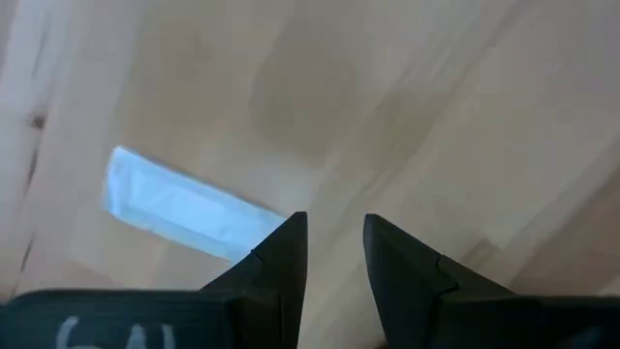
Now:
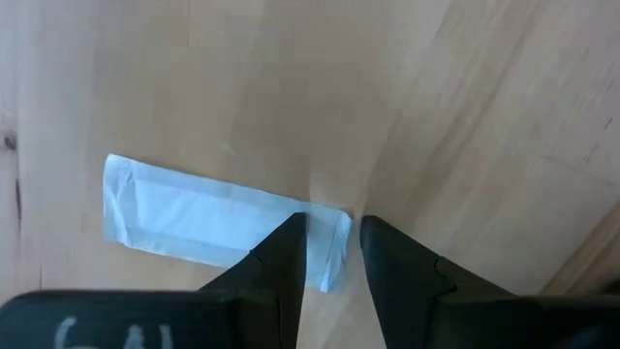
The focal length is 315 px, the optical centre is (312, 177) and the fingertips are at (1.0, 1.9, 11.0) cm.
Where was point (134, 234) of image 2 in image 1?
[124, 209]
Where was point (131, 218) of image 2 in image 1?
[125, 197]
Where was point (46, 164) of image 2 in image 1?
[64, 144]
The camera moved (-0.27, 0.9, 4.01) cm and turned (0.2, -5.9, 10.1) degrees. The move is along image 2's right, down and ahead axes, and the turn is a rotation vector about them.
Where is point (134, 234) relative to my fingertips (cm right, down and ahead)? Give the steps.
Match in image 1: (124, 209)
Lens distortion: small
Without the rotation = (124, 209) rotated by (-0.2, 5.9, -10.1) degrees = (173, 236)
Shift in x = 173 - 134 = 39 px
Pixels from centre = 173 - 312 = -139 px
Depth = (focal length × move right - pixels from centre × move ahead) / shift = (315 × (-0.27) - (-139) × 4.01) / 39 = (-85.05 - (-557.39)) / 39 = 472.34 / 39 = 12.1 cm
Right of the camera = (x - centre x) × depth / focal length = (134 - 312) × 12.1 / 315 = -6.8 cm
Down from the camera = (y - centre y) × depth / focal length = (234 - 177) × 12.1 / 315 = 2.2 cm
Offset = (right, down, depth) - fingertips = (-6.8, 2.2, 12.1) - (1.0, 1.9, 11.0) = (-7.8, 0.3, 1.1) cm
Between the fingers? no
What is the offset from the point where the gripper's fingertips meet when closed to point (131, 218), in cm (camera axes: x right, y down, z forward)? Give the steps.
Match in image 1: (125, 197)
Lens distortion: small
Without the rotation = (125, 197) rotated by (-0.2, 5.9, -10.1) degrees = (172, 225)
Shift in x = 172 - 131 = 41 px
Pixels from centre = 172 - 312 = -140 px
Depth = (focal length × move right - pixels from centre × move ahead) / shift = (315 × (-0.27) - (-140) × 4.01) / 41 = (-85.05 - (-561.4)) / 41 = 476.35 / 41 = 11.6 cm
Right of the camera = (x - centre x) × depth / focal length = (131 - 312) × 11.6 / 315 = -6.7 cm
Down from the camera = (y - centre y) × depth / focal length = (218 - 177) × 11.6 / 315 = 1.5 cm
Offset = (right, down, depth) - fingertips = (-6.7, 1.5, 11.6) - (1.0, 1.9, 11.0) = (-7.7, -0.4, 0.6) cm
Between the fingers? no
